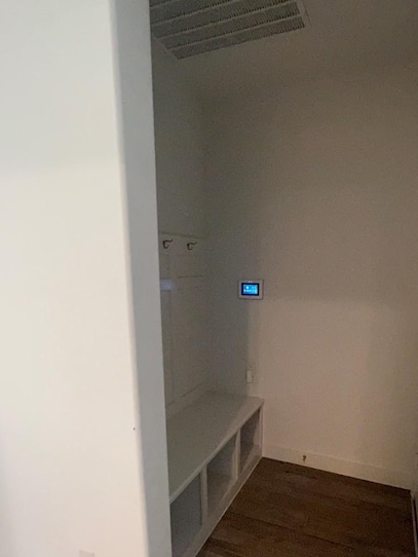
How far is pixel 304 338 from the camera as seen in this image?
8.44 feet

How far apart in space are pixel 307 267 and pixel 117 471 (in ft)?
5.87

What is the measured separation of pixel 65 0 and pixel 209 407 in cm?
222

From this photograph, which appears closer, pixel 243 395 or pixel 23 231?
pixel 23 231

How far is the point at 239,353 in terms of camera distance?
9.21ft

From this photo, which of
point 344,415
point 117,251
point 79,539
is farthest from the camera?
point 344,415

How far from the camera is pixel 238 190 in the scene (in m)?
2.75

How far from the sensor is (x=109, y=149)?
1153 millimetres

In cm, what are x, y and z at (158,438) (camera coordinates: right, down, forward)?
(-18, 58, 130)

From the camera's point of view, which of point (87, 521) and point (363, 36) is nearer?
point (87, 521)

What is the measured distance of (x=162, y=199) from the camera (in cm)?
241

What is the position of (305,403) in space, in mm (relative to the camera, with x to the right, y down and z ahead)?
(708, 920, 2579)

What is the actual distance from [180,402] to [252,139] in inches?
73.4

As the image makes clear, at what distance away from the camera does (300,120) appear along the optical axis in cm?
253

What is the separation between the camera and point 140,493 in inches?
48.1

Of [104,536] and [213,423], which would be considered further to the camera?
[213,423]

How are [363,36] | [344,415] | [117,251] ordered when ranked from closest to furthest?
1. [117,251]
2. [363,36]
3. [344,415]

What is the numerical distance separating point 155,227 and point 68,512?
3.83 ft

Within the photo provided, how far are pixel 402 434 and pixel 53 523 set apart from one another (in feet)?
6.83

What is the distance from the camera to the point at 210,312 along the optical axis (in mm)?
2899

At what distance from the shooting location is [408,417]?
88.1 inches

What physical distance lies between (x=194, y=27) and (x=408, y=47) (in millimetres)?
1098

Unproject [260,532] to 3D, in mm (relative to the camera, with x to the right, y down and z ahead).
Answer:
(296, 1474, 1941)
